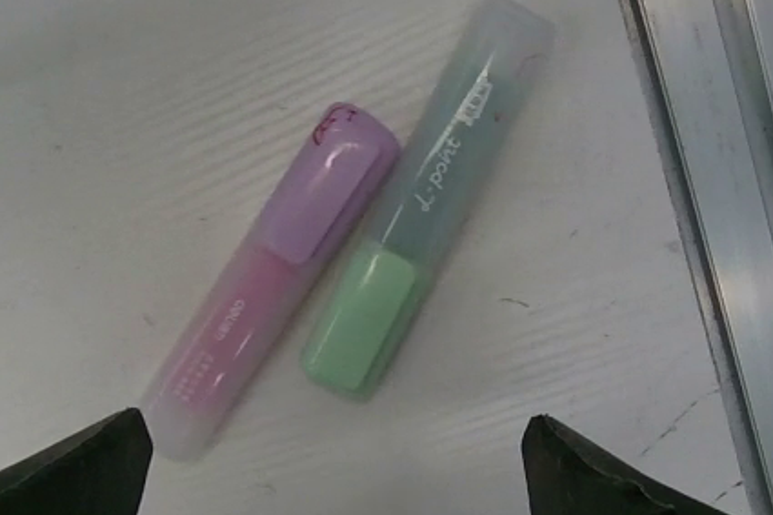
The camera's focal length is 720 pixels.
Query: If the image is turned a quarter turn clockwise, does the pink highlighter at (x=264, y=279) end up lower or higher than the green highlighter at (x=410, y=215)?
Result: higher
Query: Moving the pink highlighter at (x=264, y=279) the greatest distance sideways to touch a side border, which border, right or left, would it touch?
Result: right
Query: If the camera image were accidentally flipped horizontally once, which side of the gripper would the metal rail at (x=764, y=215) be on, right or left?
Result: left
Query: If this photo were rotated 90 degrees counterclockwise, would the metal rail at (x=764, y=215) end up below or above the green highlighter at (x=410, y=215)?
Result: above
